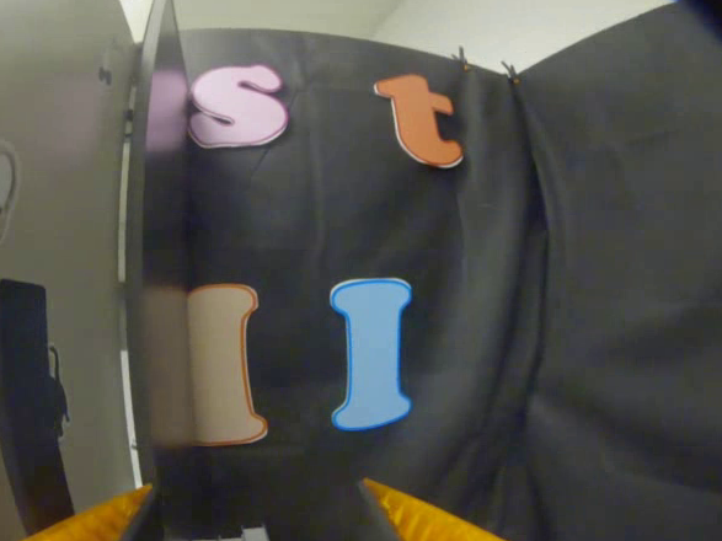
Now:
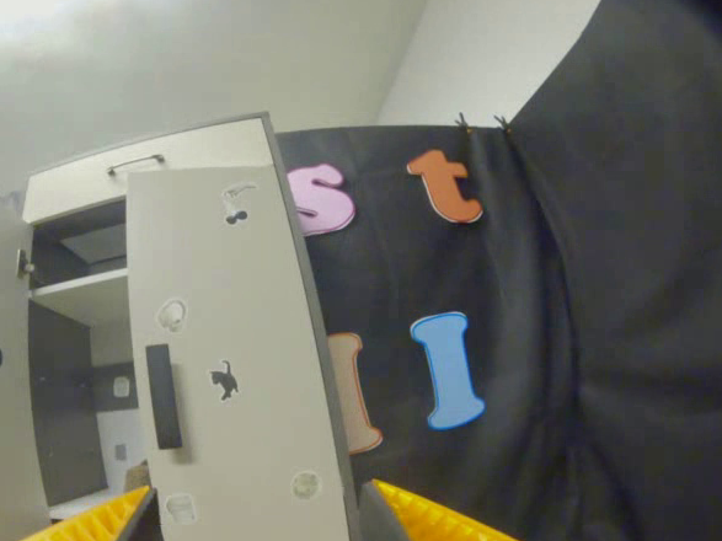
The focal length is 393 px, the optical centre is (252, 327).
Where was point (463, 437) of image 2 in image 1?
[373, 443]
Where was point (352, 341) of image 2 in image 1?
[245, 297]
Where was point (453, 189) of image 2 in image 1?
[429, 125]
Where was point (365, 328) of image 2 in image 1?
[267, 282]
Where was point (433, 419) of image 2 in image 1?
[339, 416]
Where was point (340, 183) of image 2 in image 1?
[275, 90]
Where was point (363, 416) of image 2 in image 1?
[245, 399]
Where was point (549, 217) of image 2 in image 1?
[545, 186]
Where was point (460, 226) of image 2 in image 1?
[429, 171]
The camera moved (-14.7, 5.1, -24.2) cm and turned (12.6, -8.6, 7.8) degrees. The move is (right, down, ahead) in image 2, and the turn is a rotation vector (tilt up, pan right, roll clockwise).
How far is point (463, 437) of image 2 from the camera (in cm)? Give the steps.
Same point in image 1: (373, 443)
Lens distortion: too large to triangulate
Depth by eye ~ 84.5 cm
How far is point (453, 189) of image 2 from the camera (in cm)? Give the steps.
Same point in image 1: (429, 125)
Lens distortion: too large to triangulate
Depth by eye ~ 97.6 cm
